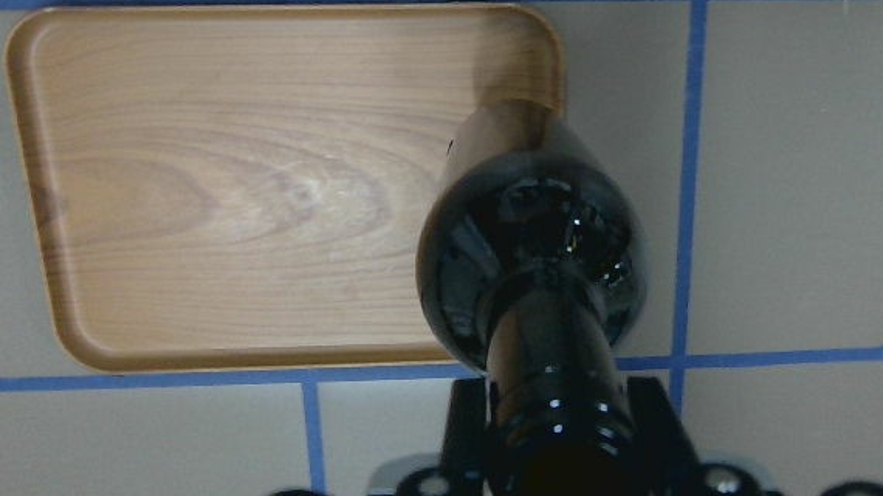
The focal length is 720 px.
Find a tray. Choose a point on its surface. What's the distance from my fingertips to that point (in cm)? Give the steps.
Where the fingertips would meet: pixel (555, 422), depth ≈ 16.0 cm
Tray: pixel (236, 163), depth ≈ 42.1 cm
Forward = object depth - fingertip depth = 42.1 - 16.0 = 26.1 cm
Right of the fingertips ≈ -16.8 cm
Down from the fingertips ≈ -5.7 cm
Distance = sqrt(forward^2 + right^2 + down^2) = sqrt(26.1^2 + (-16.8)^2 + (-5.7)^2) = 31.6 cm
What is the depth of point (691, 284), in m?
0.462
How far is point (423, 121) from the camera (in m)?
0.421
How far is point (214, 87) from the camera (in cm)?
40.9
